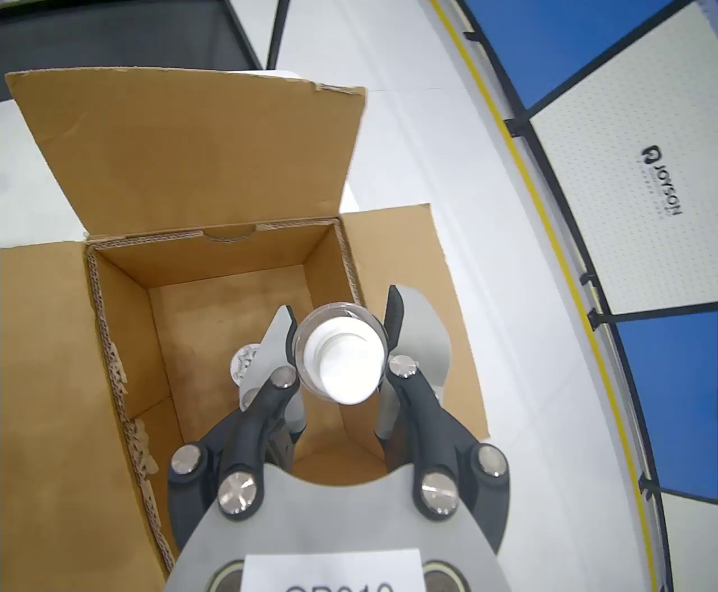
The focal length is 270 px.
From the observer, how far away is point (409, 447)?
7.3 cm

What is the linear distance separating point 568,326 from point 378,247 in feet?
6.477

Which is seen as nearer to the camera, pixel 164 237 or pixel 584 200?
pixel 164 237

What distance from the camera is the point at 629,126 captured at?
1.311 metres

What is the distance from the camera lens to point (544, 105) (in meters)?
1.598

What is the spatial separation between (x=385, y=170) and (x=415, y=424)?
4.726 ft

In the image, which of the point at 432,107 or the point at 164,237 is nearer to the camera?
the point at 164,237

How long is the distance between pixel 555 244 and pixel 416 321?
2.194 meters

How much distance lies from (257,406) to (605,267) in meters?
2.376

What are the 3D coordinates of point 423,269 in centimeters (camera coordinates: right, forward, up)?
(8.6, 31.9, 3.5)

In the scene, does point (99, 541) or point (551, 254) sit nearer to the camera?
point (99, 541)

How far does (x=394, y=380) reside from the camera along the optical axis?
0.277ft

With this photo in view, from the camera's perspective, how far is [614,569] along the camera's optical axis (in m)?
1.565

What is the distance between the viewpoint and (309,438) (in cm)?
39.9

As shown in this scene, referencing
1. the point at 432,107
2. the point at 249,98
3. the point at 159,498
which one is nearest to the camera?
the point at 249,98

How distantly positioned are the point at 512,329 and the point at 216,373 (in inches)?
61.97

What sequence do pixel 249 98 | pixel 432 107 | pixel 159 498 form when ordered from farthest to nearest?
pixel 432 107, pixel 159 498, pixel 249 98

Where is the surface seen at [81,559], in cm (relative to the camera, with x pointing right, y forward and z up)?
(-18.8, 16.8, -17.9)

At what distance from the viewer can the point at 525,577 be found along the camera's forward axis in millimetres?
1277

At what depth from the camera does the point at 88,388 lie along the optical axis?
19.6 cm

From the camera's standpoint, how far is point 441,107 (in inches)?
62.05

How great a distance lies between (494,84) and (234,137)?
8.106 feet

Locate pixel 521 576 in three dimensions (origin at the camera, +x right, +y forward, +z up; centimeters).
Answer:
(87.0, 126.9, -138.0)
